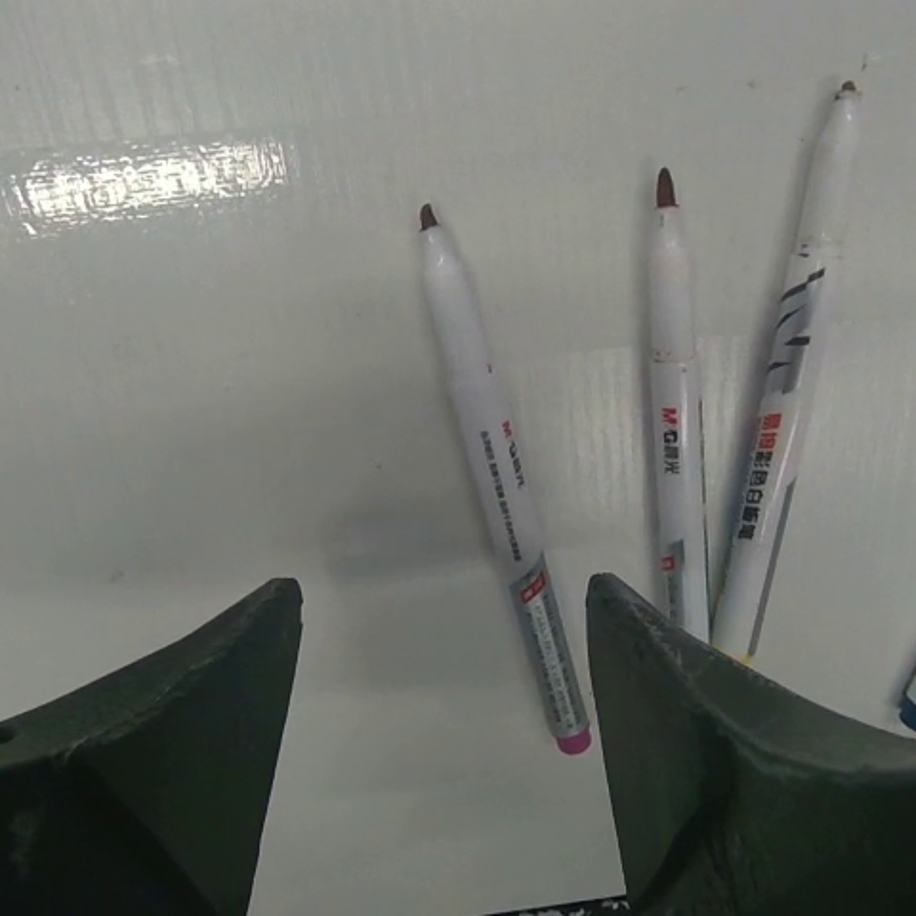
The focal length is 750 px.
Operator: Drawing a vertical divider line midway between the white pen at (792, 367) and the purple cap at (573, 745), which side of it is the white pen at (792, 367) on, left or right?
[1] right
[2] left
Robot: 1
Operator: Putting the white pen at (792, 367) into the spot the purple cap at (573, 745) currently occupies means moving it which way in the image, left or right?
[1] left
[2] right
Robot: 1
